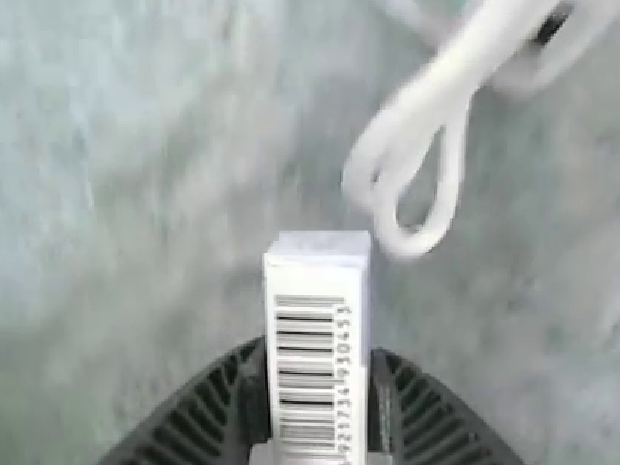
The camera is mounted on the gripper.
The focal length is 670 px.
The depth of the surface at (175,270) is 22.2 cm.
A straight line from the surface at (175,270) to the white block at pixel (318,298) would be 11.4 cm long.
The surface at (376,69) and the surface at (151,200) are 9.6 cm apart.
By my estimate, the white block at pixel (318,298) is 11.8 cm from the camera.
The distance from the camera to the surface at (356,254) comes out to 12.0 cm.
